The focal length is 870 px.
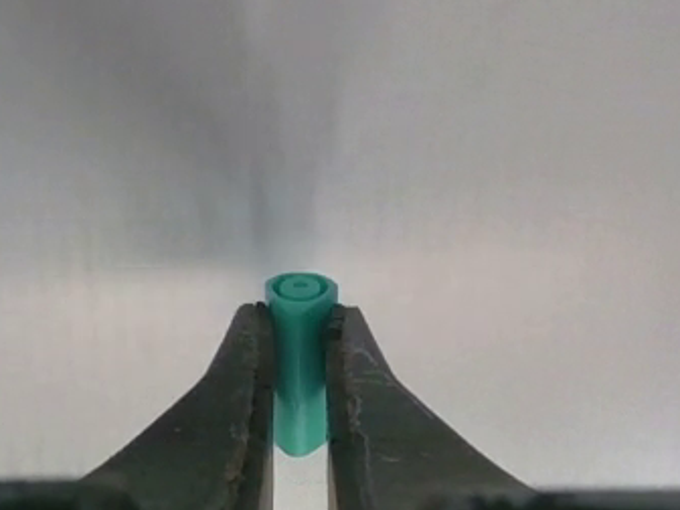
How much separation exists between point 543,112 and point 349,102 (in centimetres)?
3.8

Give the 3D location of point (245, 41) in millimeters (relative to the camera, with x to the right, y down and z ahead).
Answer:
(-17, -38, 152)

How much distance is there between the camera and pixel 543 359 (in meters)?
0.191

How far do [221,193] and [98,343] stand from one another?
0.129 ft

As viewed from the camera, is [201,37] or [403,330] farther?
[403,330]

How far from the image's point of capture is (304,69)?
0.156 m

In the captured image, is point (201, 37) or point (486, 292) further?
point (486, 292)

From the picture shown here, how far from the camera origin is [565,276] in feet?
0.601

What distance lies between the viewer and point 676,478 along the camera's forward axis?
0.693 feet

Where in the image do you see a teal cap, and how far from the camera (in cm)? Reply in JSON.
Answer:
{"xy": [302, 300], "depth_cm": 13.7}

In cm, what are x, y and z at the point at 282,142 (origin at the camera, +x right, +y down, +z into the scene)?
(-1.1, -2.1, 16.1)

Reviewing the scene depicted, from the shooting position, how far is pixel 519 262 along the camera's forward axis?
0.590 ft

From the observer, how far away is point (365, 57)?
15.7 cm

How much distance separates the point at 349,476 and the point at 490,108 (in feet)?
0.335

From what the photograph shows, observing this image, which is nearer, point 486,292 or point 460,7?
point 460,7

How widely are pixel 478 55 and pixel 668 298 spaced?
2.79 inches

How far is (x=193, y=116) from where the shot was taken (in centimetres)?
15.6

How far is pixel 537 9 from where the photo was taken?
159 mm
